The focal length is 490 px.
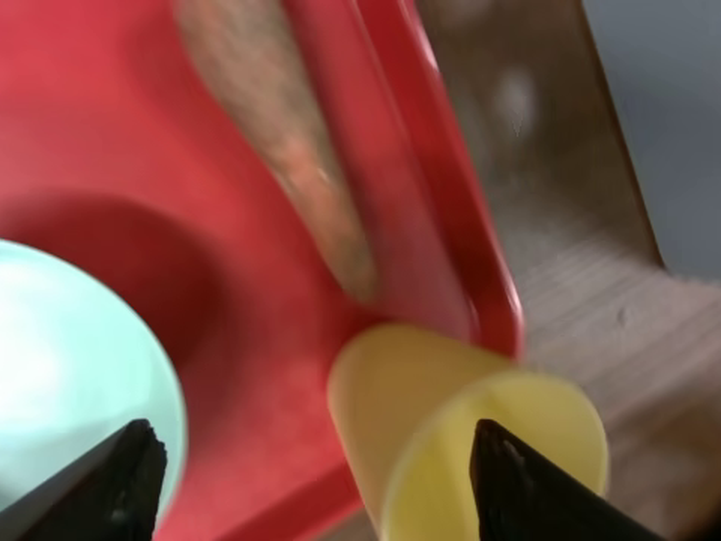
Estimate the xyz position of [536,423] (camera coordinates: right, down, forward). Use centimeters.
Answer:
(5.8, 5.0, 16.6)

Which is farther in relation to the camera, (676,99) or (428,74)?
(676,99)

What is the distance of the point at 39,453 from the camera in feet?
0.571

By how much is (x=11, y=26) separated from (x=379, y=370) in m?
0.168

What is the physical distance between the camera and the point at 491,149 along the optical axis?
218 millimetres

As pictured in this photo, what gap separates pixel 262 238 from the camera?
7.44 inches

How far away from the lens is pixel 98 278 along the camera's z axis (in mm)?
171

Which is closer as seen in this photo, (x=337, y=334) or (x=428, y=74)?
(x=428, y=74)

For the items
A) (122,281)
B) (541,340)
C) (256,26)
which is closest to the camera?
(256,26)

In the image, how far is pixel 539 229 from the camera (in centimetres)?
23.5

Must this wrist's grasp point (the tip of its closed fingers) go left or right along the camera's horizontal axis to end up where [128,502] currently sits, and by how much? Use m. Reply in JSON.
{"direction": "left", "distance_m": 0.029}

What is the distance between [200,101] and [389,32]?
0.246 feet

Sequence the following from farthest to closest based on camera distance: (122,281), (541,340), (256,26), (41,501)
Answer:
1. (541,340)
2. (122,281)
3. (256,26)
4. (41,501)

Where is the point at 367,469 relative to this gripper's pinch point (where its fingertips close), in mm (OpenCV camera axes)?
(11, 27, 55)

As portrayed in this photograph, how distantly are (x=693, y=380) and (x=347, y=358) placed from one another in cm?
21.6

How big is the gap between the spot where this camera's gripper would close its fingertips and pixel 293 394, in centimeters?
11.6

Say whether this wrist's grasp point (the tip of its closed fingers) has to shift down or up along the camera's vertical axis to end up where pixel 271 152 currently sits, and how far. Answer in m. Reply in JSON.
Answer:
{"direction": "up", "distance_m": 0.074}

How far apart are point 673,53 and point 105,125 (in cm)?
21.8

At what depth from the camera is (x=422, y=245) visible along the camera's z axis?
21.3 cm

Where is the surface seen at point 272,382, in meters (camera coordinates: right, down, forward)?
(-0.037, 0.047, 0.203)

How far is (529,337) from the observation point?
0.247m

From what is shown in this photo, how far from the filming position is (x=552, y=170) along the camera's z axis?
9.11 inches

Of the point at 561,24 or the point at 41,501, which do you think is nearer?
the point at 41,501

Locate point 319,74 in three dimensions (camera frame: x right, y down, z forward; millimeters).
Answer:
(-16, -74, 184)

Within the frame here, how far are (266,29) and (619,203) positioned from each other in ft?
0.623

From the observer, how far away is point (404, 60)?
0.186 meters

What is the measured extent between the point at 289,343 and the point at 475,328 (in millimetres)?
87
